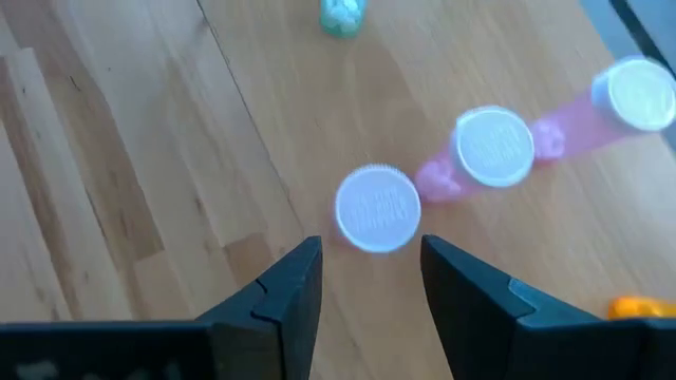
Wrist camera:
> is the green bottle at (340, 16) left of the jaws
yes
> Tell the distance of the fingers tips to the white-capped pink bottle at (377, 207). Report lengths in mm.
13 millimetres
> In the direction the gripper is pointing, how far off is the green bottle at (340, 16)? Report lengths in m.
0.096 metres
